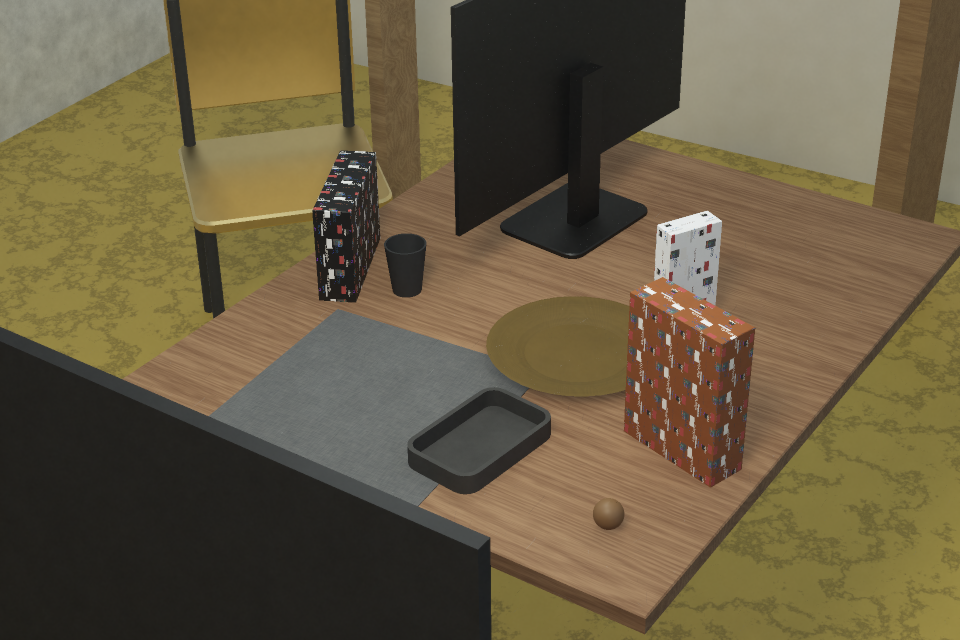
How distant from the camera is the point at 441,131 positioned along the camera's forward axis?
15.900 feet

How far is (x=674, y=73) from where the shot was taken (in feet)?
9.08

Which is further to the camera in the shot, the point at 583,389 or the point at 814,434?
the point at 814,434

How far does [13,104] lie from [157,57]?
0.66m

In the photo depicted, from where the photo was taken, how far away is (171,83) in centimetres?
517.1

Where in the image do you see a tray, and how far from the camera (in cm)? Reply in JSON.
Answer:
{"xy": [479, 440], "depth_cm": 216.2}

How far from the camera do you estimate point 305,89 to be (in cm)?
374.7

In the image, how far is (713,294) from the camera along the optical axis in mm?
2395

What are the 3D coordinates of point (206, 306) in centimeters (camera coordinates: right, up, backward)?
(-68.3, 3.4, -397.2)

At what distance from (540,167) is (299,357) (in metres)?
0.51

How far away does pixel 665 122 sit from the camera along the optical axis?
477.7 cm

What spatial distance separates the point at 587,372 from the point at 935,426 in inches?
60.00

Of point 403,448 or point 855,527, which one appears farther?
point 855,527

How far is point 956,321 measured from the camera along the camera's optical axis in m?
3.91

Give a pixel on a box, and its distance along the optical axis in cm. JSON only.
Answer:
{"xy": [346, 226], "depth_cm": 240.2}

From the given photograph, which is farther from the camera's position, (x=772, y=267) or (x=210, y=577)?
(x=772, y=267)

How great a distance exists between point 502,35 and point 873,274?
71.0 cm

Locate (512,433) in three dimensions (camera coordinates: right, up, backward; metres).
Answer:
(0.044, -0.155, -2.175)

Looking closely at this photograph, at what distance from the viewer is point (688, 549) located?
1.97 m
